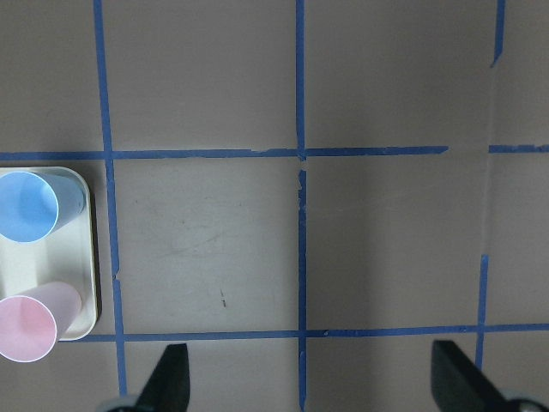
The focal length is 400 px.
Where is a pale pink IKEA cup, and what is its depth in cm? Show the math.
Position in the image: (37, 315)
Edge pixels: (40, 285), (40, 358)
Size in the image = 358 - 285 = 73 px
Actual size ≈ 8.6 cm
Distance = focal length · actual size / size in the image = 400 · 8.6 / 73 = 47.1 cm
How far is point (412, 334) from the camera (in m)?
0.537
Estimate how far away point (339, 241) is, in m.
0.518
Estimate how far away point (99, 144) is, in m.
0.495
